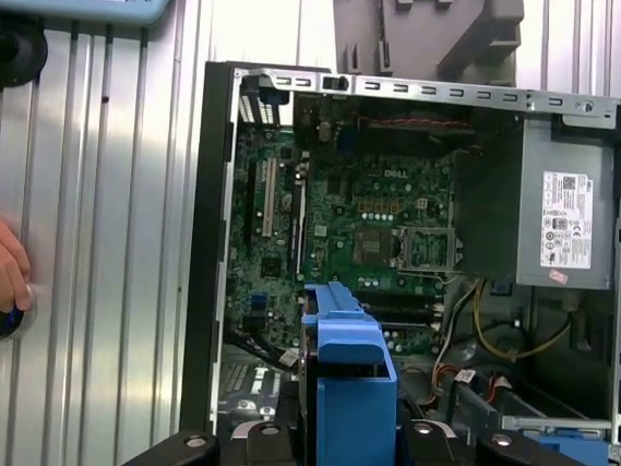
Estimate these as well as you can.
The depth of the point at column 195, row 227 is 324 millimeters.
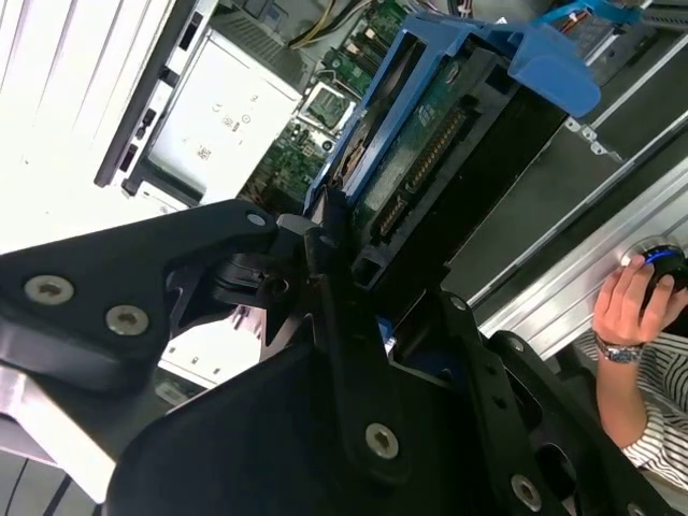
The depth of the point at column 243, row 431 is 63 millimeters.
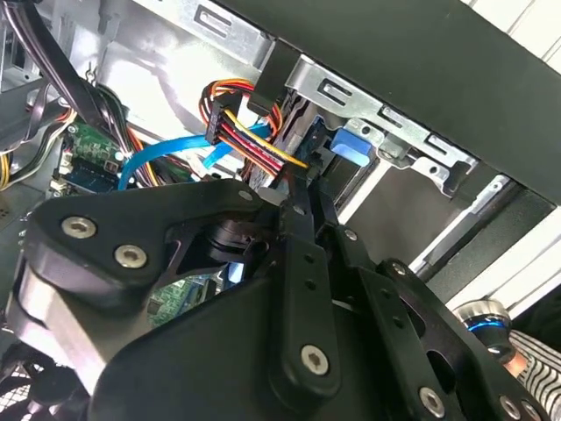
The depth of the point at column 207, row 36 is 115 millimeters.
